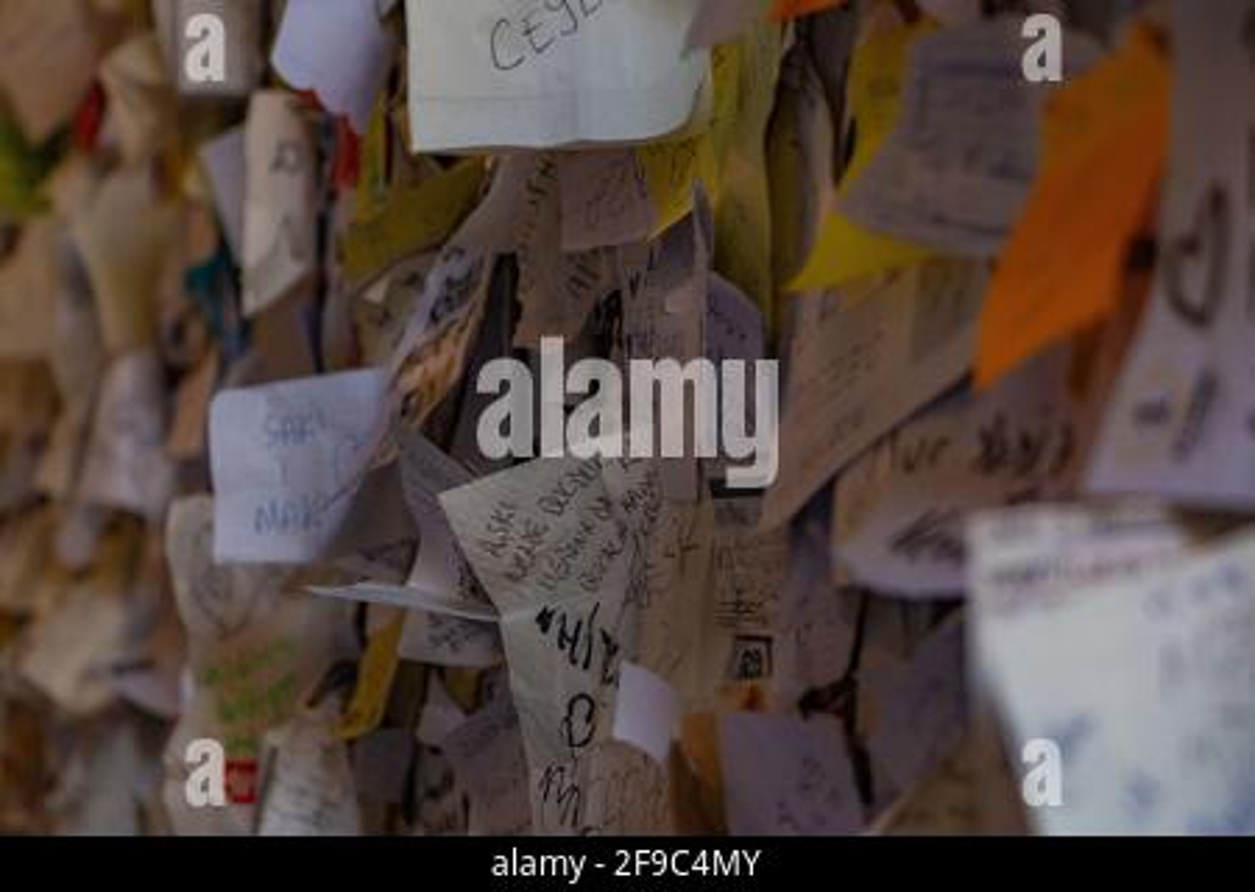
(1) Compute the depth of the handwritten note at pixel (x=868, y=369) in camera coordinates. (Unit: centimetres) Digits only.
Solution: 90.9
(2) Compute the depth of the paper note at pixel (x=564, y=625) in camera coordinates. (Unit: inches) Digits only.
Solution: 42.0
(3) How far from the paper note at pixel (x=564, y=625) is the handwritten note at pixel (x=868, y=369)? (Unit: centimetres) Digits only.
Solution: 20.0
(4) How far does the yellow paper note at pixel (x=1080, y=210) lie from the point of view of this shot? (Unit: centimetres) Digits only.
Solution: 81.8
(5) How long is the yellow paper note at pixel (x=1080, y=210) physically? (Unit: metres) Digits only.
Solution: 0.098
